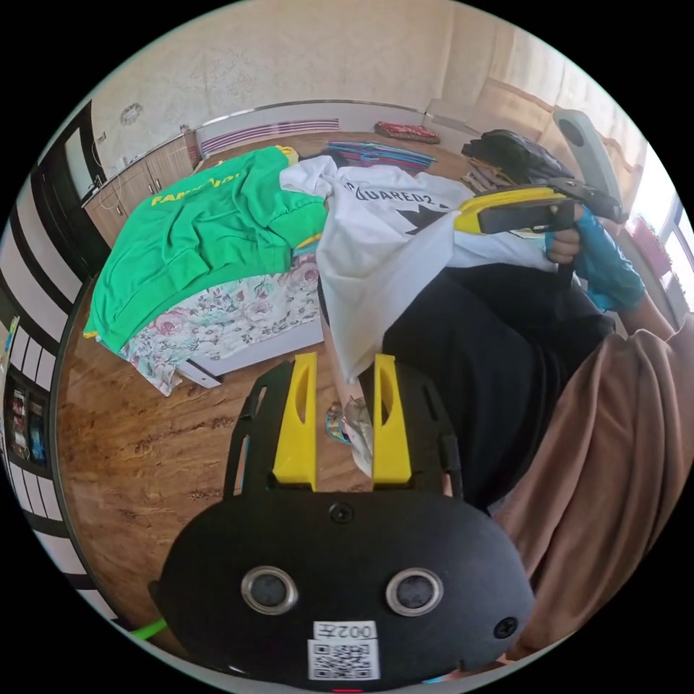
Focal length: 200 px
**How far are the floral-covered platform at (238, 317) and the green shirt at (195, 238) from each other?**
26.9 centimeters

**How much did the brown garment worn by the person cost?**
The photo can't show what the brown garment cost.

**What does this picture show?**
It shows a fisheye view of a room where someone using hand-held grippers is handling clothes on and beside a bed.

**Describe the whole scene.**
In a room with a wood-look floor, a green top is spread over a bed with a floral cover, and a white shirt with dark lettering lies next to it. A person in brown and black clothing is on the right, holding a gripper with yellow parts, while another black and yellow gripper fills the foreground. Folded clothes are laid out at the back of the bed, and bright light comes in from the right.

